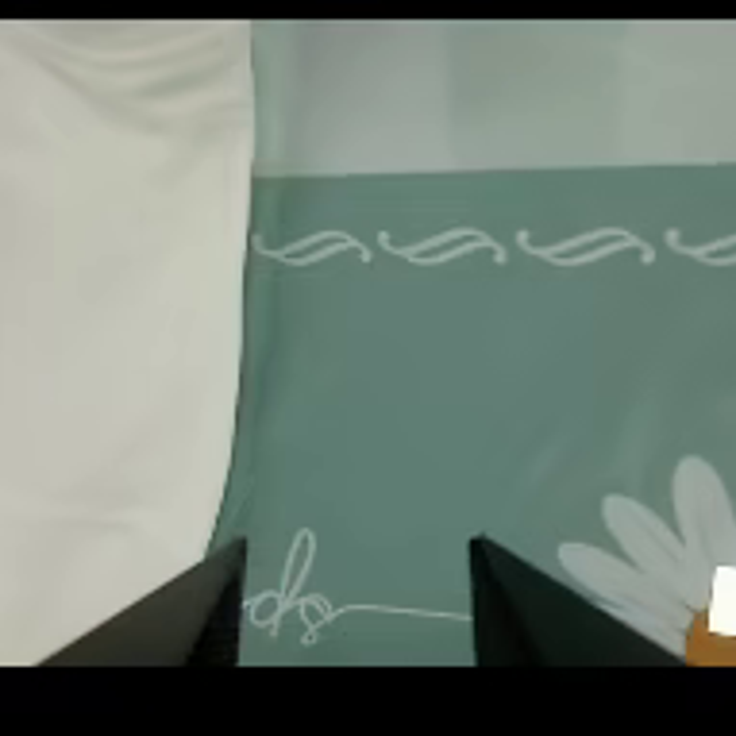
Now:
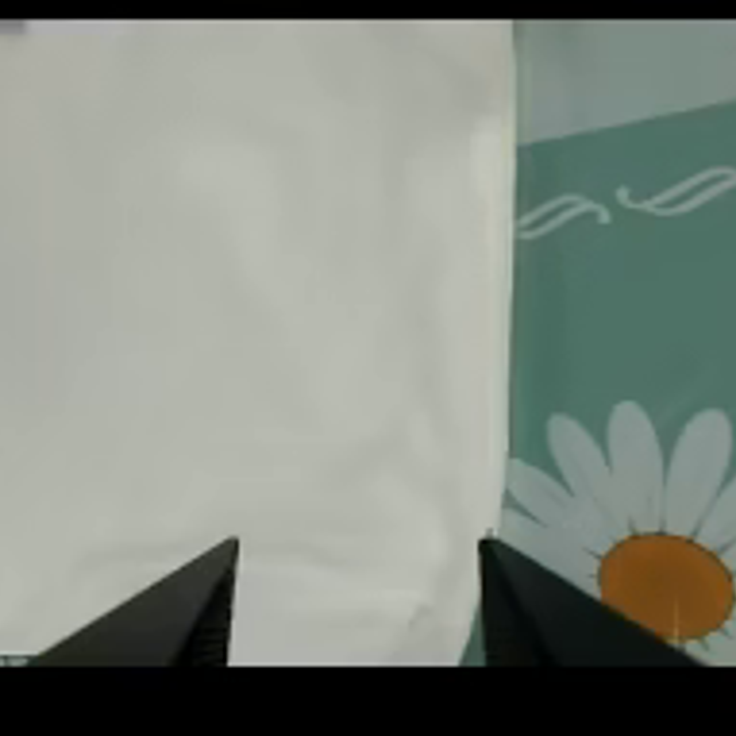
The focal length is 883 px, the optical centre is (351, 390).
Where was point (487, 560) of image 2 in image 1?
on the gripper
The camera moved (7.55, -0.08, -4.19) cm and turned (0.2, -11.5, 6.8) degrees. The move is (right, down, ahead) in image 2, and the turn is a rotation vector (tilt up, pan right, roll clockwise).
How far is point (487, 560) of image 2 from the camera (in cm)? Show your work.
In image 1: it moves with the camera, so can't triangulate
Estimated depth ≈ 18.5 cm
